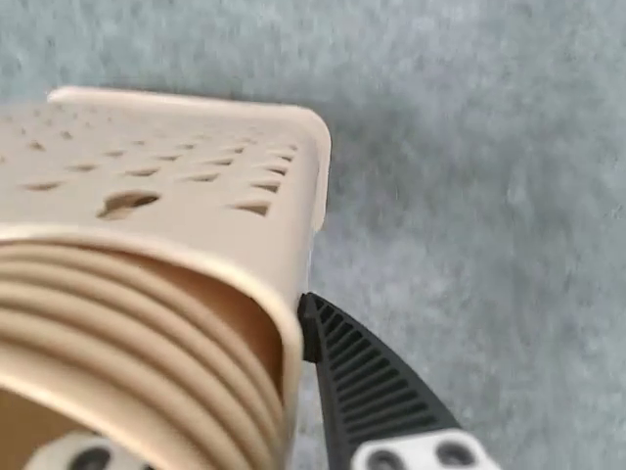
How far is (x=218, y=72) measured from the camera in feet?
0.822

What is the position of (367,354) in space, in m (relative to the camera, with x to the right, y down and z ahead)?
(0.014, 0.029, 0.103)

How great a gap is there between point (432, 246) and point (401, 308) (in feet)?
0.136

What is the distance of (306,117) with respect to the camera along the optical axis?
24.9 centimetres

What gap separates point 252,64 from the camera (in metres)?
0.251

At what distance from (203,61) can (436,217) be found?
160 mm

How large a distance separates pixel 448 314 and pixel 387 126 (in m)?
0.117

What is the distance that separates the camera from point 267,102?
0.824 ft

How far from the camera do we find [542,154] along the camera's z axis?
0.858ft

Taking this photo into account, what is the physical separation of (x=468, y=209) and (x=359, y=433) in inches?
8.03

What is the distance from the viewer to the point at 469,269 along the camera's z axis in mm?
264

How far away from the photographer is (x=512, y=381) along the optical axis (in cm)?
27.2

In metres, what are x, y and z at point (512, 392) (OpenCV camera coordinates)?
(0.125, 0.100, 0.273)

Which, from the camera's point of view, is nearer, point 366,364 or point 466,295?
point 366,364

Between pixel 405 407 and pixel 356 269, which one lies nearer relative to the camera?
pixel 405 407

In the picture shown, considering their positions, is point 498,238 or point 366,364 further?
point 498,238

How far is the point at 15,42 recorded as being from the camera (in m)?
0.247
